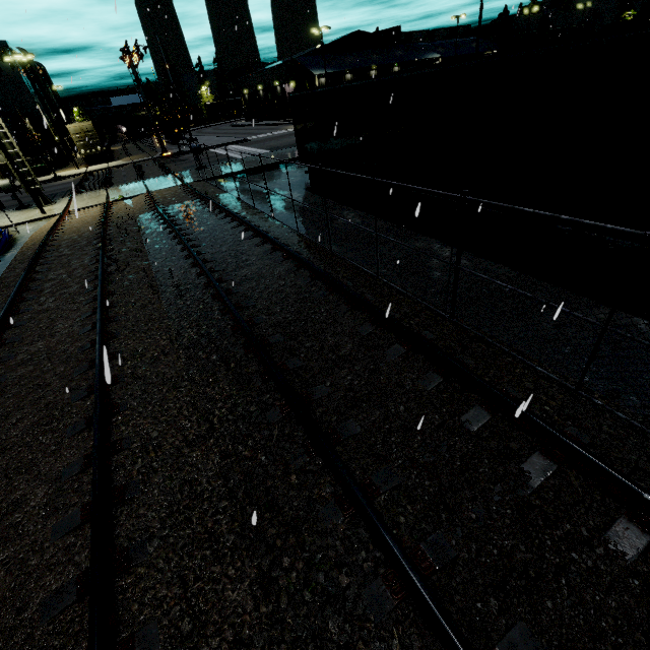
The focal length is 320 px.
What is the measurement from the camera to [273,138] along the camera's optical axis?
37.5 m

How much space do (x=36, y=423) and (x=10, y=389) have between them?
53.5 inches

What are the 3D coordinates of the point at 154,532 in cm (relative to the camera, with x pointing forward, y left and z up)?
(333, 174, -213)

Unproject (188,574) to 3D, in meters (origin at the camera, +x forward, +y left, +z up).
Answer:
(3.02, 1.27, -2.32)

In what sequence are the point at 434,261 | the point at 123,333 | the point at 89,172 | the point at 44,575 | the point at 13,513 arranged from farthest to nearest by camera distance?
the point at 89,172
the point at 434,261
the point at 123,333
the point at 13,513
the point at 44,575

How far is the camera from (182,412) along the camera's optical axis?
4.41 meters

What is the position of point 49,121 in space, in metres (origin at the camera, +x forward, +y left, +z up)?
(59.62, 50.59, 37.36)

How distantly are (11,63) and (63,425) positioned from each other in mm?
74686

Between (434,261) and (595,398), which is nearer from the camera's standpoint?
(595,398)

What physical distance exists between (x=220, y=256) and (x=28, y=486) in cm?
662

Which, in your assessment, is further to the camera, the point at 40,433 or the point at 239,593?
the point at 40,433

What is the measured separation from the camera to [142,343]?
6219mm

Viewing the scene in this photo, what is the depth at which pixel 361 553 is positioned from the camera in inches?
115

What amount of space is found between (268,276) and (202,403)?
3786 millimetres

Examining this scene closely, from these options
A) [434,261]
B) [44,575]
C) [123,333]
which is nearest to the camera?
[44,575]

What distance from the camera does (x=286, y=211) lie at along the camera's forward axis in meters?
12.5

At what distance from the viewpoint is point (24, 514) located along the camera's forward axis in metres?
3.68

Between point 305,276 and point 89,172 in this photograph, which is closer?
point 305,276

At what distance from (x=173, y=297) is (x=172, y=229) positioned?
537 cm

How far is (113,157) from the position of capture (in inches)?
1674

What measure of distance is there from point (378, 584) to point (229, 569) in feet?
4.58

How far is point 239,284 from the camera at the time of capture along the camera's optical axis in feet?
25.1

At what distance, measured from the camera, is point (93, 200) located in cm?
1919
